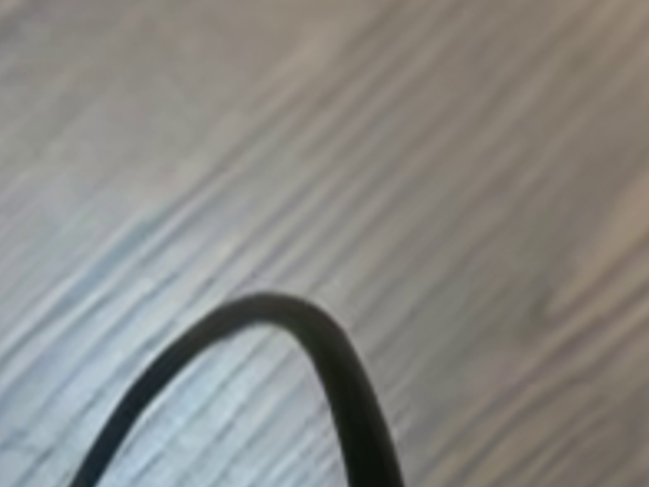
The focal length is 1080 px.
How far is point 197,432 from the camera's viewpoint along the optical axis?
37.6 centimetres

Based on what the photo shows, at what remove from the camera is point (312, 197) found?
1.279 ft

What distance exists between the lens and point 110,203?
389 mm

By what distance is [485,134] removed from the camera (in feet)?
1.29

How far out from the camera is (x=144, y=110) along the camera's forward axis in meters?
0.40

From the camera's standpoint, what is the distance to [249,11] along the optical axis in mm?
401

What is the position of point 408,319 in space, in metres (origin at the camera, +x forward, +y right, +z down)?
(0.382, 0.031, 0.028)

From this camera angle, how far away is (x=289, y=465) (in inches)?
14.72

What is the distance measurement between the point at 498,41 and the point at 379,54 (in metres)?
0.04

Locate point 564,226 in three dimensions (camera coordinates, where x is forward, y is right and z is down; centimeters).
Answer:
(38.8, 8.8, -0.6)

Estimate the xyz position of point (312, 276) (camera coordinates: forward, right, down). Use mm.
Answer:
(385, -3, 12)

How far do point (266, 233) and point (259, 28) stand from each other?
75 mm

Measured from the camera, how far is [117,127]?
394 millimetres

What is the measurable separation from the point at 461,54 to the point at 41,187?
157 mm

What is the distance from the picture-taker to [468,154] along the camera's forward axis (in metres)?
0.39

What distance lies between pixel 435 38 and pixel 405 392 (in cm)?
13.0

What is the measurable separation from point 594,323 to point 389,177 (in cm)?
9.1
